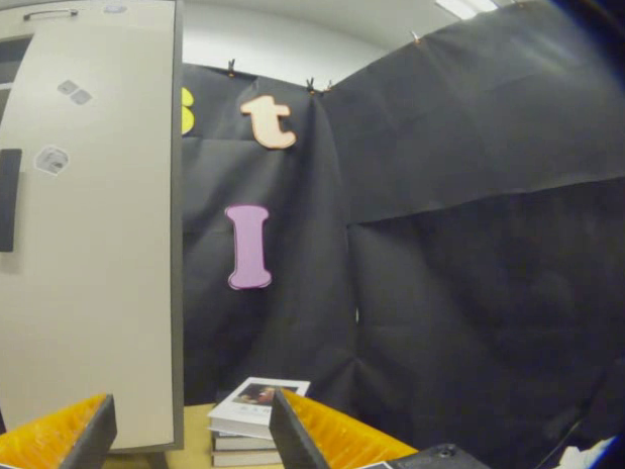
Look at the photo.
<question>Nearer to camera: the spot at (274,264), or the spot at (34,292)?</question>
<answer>spot at (34,292)</answer>
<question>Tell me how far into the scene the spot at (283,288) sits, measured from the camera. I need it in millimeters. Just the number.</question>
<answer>1046</answer>
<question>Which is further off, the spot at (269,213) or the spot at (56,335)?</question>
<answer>spot at (269,213)</answer>
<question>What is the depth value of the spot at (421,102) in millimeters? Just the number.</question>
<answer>951</answer>
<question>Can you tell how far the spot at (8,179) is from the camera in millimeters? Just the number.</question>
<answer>238</answer>
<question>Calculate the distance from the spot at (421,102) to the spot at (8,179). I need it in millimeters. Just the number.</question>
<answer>1095</answer>
